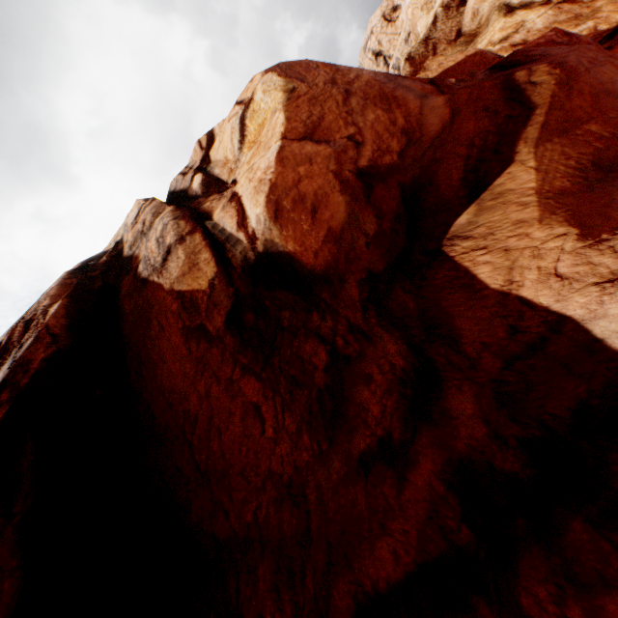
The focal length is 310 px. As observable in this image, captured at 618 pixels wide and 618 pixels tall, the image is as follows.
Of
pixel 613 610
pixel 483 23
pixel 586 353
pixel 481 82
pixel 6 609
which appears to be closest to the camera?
pixel 613 610

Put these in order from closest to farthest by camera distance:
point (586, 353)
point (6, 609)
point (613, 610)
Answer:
point (613, 610) → point (586, 353) → point (6, 609)

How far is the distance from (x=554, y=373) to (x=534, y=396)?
0.81 feet

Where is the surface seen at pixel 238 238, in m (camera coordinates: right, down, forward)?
(-0.92, -0.91, 4.00)

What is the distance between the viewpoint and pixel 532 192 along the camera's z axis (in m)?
2.84

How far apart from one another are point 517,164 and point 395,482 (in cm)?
333

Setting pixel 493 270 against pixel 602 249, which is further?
pixel 493 270

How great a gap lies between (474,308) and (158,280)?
3.92 m

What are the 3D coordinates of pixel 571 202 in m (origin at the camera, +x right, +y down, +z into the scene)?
(2.26, -0.92, 2.67)

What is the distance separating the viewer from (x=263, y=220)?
3.77 meters

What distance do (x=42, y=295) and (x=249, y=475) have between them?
15.1ft

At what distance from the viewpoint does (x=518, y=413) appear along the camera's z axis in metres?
2.62

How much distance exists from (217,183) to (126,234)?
8.46 feet

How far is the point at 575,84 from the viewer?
125 inches

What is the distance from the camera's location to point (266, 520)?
3123 mm

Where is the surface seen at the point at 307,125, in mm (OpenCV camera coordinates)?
(-19, -2460, 4133)

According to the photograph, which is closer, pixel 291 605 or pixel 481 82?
pixel 291 605

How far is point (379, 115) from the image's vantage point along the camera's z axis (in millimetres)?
4137

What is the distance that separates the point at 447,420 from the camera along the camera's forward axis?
2881 millimetres

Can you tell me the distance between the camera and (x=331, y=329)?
3543mm

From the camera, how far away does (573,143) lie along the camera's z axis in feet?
9.78

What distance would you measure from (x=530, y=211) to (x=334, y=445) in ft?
9.44
